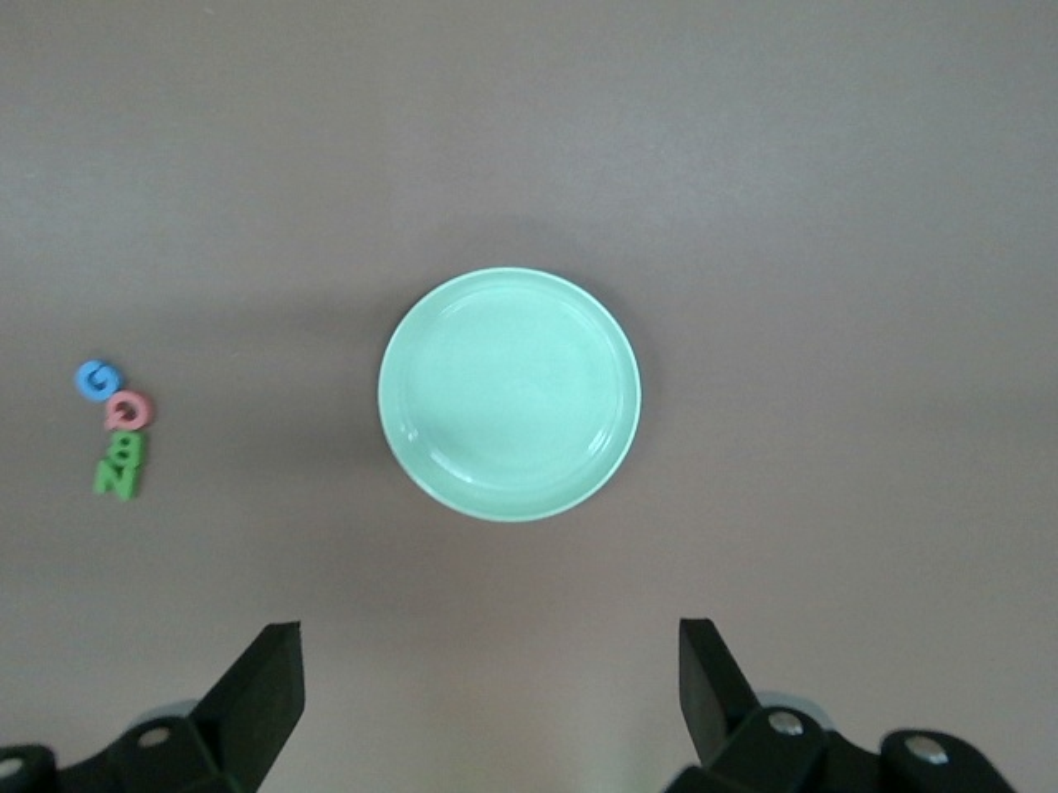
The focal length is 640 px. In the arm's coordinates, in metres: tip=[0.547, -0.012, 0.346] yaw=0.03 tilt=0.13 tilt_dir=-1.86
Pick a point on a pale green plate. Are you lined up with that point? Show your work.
Pale green plate: pixel (508, 380)
Going straight down, the gripper lands at: (533, 369)
Gap right in the image ≈ -0.019 m
Gap up in the image ≈ -0.009 m
Image right, in the arm's axes = (cos(yaw), sin(yaw)) = (cos(0.03), sin(0.03)) = (1.000, 0.030)
Image up, in the arm's axes = (-sin(yaw), cos(yaw)) = (-0.030, 1.000)
Move = gap right × image right + gap up × image up = -0.019 × (1.000, 0.030) + (-0.009) × (-0.030, 1.000) = (-0.019, -0.010) m
New position = tip + move = (0.547, -0.012) + (-0.019, -0.010) = (0.528, -0.022) m
Distance to move = √((-0.019)² + (-0.010)²) = 0.021 m
Lined up (within 0.02 m)? 0.021 ≥ 0.02, so no
